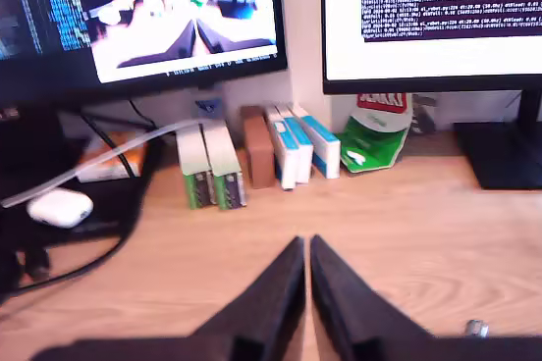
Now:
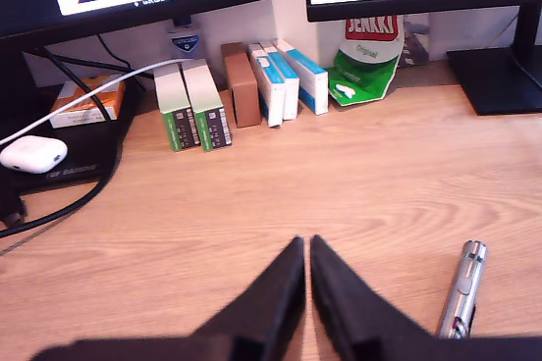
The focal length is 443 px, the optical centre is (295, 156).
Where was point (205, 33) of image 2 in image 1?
[226, 96]
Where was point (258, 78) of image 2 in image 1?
[274, 143]
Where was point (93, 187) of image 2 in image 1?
[115, 244]
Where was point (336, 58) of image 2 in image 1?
[348, 124]
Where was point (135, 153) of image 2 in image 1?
[154, 210]
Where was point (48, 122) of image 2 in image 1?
[76, 178]
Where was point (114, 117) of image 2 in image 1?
[137, 174]
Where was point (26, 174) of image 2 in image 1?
[53, 228]
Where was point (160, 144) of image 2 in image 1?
[179, 201]
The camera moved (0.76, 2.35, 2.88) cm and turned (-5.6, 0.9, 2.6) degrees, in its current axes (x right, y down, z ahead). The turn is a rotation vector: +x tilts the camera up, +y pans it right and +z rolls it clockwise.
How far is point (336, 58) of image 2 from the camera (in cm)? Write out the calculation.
Same point in image 1: (348, 124)
Lens distortion: small
Without the rotation = (348, 124) rotated by (5.6, -0.9, -2.6) degrees = (339, 78)
Parallax in y = 78 - 58 = 20 px
Pixels from centre = 78 - 156 = -78 px
Depth = (focal length × move down - pixels from centre × move ahead) / parallax = (443 × 2.35 - (-78) × 2.88) / 20 = (1041.05 - (-224.64)) / 20 = 1265.69 / 20 = 63.3 cm
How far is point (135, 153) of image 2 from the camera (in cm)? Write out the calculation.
Same point in image 1: (154, 210)
Lens distortion: small
Without the rotation = (154, 210) rotated by (5.6, -0.9, -2.6) degrees = (149, 173)
Parallax in y = 173 - 153 = 20 px
Pixels from centre = 173 - 156 = 17 px
Depth = (focal length × move down - pixels from centre × move ahead) / parallax = (443 × 2.35 - 17 × 2.88) / 20 = (1041.05 - 48.96) / 20 = 992.09 / 20 = 49.6 cm
